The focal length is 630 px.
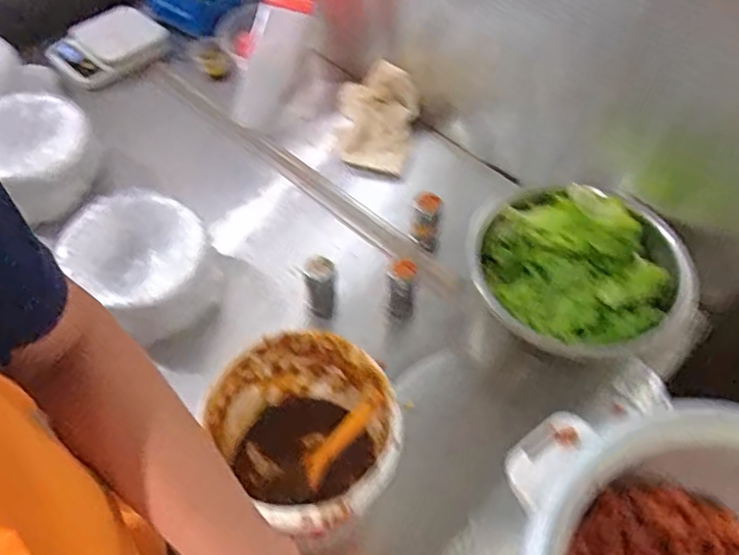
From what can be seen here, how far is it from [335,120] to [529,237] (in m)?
0.400

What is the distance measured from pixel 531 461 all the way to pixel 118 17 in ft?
3.537

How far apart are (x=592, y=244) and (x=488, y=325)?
0.585ft

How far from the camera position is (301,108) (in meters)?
1.075

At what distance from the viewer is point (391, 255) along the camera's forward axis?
896 mm

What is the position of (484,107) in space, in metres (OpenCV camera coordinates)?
(0.183, -0.270, 1.004)

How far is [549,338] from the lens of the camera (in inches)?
28.92

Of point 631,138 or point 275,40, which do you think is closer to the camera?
point 631,138

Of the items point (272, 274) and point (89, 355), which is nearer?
point (89, 355)

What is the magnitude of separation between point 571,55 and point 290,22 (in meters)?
0.463

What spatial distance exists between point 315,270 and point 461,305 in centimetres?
20.3

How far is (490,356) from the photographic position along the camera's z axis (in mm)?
804

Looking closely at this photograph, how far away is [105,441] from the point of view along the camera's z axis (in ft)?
1.374

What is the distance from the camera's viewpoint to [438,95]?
102.8cm

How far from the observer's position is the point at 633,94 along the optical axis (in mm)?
848

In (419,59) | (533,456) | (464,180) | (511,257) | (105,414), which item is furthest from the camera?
(419,59)

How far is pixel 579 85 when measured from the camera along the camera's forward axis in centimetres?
89.4

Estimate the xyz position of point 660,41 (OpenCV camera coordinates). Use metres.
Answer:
(0.360, -0.292, 0.781)

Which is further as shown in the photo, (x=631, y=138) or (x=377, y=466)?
(x=631, y=138)

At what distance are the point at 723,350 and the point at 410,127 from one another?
0.571m

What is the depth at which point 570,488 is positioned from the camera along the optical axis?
1.628 feet

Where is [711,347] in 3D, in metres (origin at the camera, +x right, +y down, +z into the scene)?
(0.486, 0.099, 0.896)

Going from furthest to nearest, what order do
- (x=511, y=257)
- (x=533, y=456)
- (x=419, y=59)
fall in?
1. (x=419, y=59)
2. (x=511, y=257)
3. (x=533, y=456)
